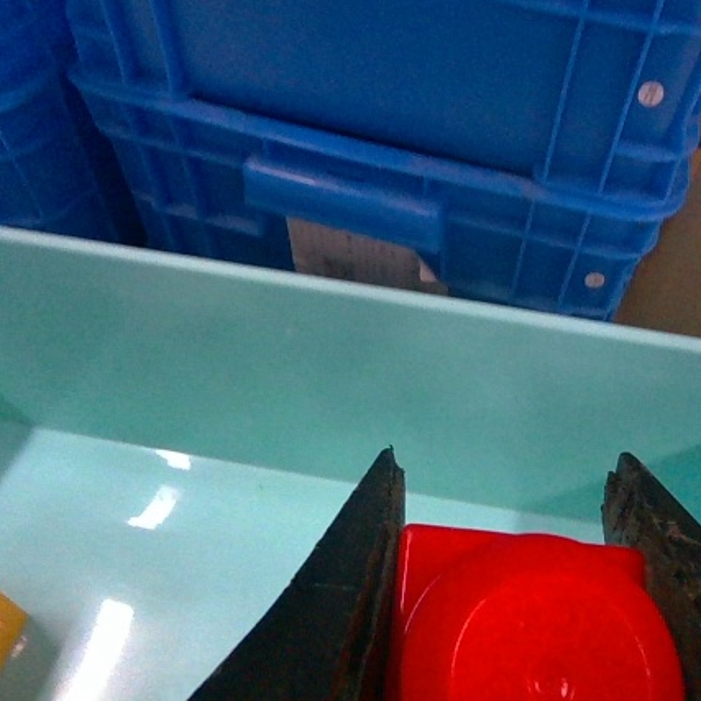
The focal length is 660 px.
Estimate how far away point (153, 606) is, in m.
0.215
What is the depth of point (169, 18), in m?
0.298
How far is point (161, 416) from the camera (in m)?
0.236
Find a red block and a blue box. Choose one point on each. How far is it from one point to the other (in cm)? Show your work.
Red block: at (531, 619), depth ≈ 6.7 cm
Blue box: at (401, 61), depth ≈ 28.5 cm
Offset across the image ≈ 14.6 cm
Depth offset = 28.5 - 6.7 = 21.8 cm
Distance = √(offset across the image² + depth offset²) = √(14.6² + 21.8²) = 26.2 cm
